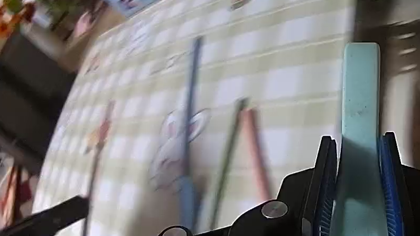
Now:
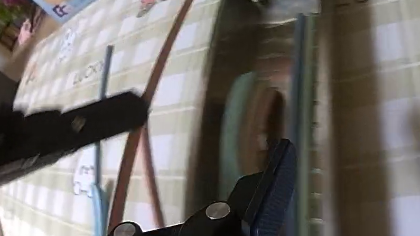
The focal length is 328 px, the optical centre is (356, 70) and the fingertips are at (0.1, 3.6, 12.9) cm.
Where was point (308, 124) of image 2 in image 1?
out of view
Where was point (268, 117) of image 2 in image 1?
[410, 110]
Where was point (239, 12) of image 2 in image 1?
[364, 7]
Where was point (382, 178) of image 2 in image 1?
out of view
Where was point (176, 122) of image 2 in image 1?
[294, 115]
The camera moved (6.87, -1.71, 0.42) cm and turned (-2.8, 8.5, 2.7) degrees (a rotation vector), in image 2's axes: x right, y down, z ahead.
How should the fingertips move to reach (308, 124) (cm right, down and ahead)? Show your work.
In image 1: out of view, so can't triangulate
Depth ≈ 21.4 cm
Right of the camera = (x − centre x) × depth / focal length = (308 − 356) × 21.4 / 328 = -3.1 cm
Down from the camera = (y − centre y) × depth / focal length = (124 − 70) × 21.4 / 328 = 3.5 cm
From the fingertips = (right, down, depth) − fingertips = (-3.1, 3.5, 21.4) − (0.1, 3.6, 12.9) = (-3.2, -0.1, 8.5) cm
Between the fingers? no
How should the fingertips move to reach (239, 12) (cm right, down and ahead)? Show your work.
In image 1: (364, 7)
Lens distortion: too large to triangulate
Depth ≈ 26.6 cm
Right of the camera ≈ -10.1 cm
Down from the camera ≈ -5.0 cm
From the fingertips = (right, down, depth) − fingertips = (-10.1, -5.0, 26.6) − (0.1, 3.6, 12.9) = (-10.2, -8.6, 13.7) cm
Between the fingers? no
